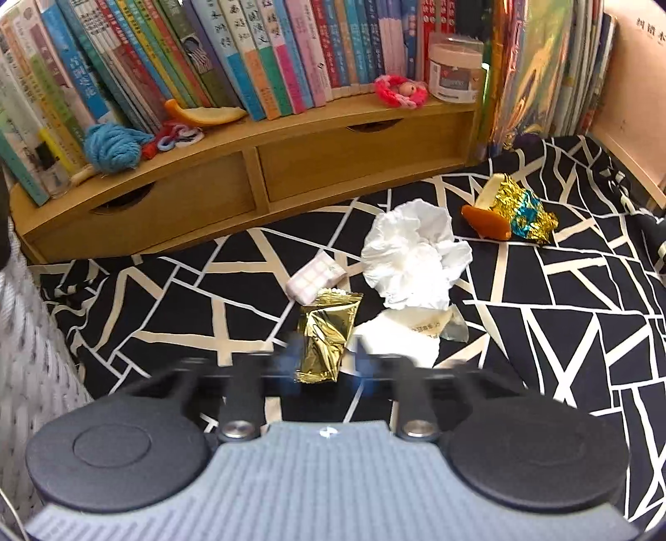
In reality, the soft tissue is 6.9 centimetres wide.
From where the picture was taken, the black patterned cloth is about 18.9 centimetres away.
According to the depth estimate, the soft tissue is 20.4 centimetres from the camera.
